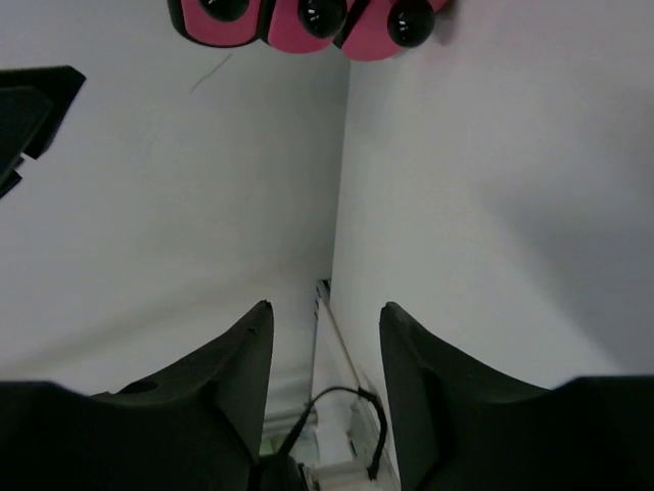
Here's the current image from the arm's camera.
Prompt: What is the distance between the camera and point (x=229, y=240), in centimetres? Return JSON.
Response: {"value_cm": 66.2}

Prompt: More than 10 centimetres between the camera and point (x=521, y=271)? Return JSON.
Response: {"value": true}

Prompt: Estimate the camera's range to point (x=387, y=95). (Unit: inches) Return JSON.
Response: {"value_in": 15.2}

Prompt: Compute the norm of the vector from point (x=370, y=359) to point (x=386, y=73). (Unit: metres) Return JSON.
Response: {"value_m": 0.326}

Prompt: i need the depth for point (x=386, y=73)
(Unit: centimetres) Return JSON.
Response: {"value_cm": 38.4}

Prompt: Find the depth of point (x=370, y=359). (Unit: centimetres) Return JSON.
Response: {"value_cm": 49.9}

